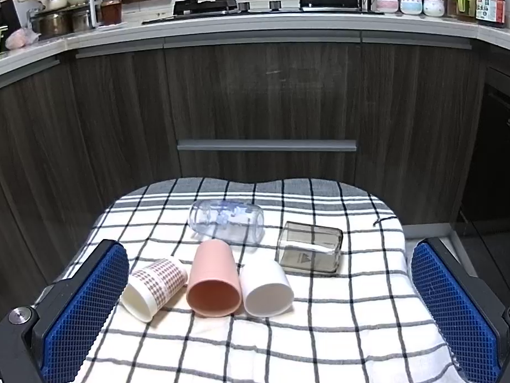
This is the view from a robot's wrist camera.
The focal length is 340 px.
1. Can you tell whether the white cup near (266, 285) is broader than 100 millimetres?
No.
